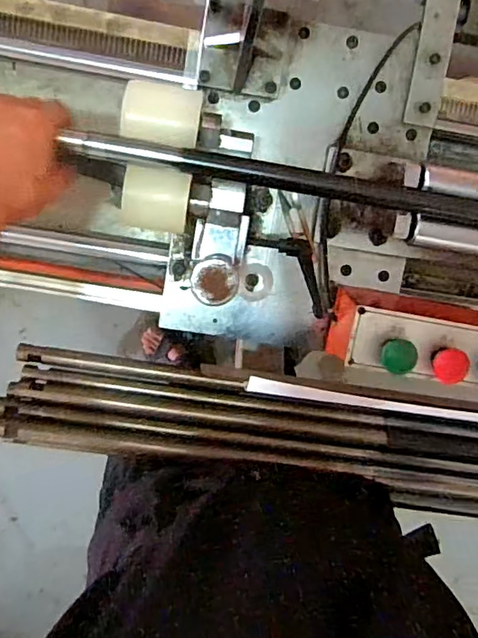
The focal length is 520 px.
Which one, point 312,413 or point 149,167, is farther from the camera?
point 312,413

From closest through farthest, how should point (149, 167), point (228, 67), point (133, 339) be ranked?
point (149, 167)
point (228, 67)
point (133, 339)

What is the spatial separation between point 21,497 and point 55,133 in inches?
58.89

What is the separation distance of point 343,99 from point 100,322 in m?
1.053

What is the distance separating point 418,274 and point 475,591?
146.1cm

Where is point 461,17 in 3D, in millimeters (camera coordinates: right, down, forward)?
(282, -381, 634)

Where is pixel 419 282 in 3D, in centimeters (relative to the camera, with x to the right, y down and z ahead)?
(26.8, -5.6, 77.9)

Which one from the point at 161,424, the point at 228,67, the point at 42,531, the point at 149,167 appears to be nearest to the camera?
the point at 149,167

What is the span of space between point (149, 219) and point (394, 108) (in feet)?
1.180

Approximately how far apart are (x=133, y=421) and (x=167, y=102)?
1.276 feet

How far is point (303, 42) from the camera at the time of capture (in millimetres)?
614

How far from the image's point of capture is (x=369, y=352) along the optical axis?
611 mm

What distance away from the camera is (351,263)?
26.55 inches

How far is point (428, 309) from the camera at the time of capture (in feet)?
2.202

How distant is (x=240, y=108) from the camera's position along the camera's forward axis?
0.622m

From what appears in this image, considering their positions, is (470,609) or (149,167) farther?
(470,609)

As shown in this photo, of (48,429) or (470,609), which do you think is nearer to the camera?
(48,429)

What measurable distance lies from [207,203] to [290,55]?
0.830 ft

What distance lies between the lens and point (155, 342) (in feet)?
4.838

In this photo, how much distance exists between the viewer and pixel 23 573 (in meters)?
1.648

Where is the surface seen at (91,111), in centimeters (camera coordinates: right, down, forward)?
(-21.2, -29.7, 72.3)

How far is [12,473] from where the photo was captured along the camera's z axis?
64.76 inches

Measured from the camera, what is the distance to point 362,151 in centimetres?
64.5
